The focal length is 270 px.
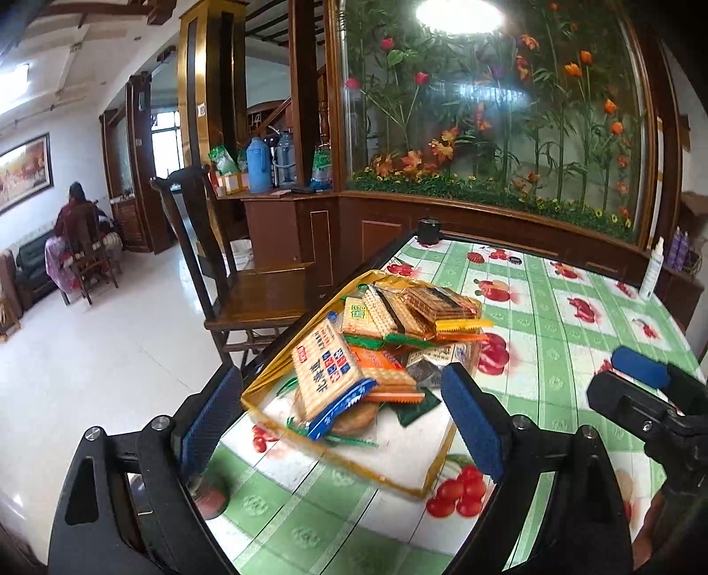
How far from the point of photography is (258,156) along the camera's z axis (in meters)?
1.487

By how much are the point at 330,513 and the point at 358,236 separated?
1.459m

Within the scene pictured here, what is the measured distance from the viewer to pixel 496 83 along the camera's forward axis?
0.855 meters

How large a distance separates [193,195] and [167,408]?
3.297 feet

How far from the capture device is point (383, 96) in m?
1.157

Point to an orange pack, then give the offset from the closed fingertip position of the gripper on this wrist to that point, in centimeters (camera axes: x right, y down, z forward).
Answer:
(388, 372), offset (4.4, 4.0, 10.7)

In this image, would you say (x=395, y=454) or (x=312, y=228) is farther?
(x=312, y=228)

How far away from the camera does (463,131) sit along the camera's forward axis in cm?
106.3

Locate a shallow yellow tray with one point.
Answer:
[355, 459]

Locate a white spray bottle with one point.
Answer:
[655, 269]

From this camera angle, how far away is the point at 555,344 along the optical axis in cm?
31.3

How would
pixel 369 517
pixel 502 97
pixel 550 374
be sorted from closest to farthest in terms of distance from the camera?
pixel 369 517 → pixel 550 374 → pixel 502 97

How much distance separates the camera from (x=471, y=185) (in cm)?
119.6

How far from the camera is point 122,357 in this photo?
4.411 feet

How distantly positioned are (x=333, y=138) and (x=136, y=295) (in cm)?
222.0

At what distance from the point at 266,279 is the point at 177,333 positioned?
3.127 feet

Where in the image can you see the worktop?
(574,336)

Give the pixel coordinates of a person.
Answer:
[76, 193]

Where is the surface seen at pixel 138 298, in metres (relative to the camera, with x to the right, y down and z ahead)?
(-1.847, 0.077, 2.003)

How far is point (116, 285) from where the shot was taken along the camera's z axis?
2226 millimetres

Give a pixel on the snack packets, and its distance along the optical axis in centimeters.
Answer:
(377, 342), 28.0 centimeters

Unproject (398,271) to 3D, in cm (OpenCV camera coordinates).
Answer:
(11.6, -3.6, 53.5)

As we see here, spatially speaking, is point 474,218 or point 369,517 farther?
point 474,218
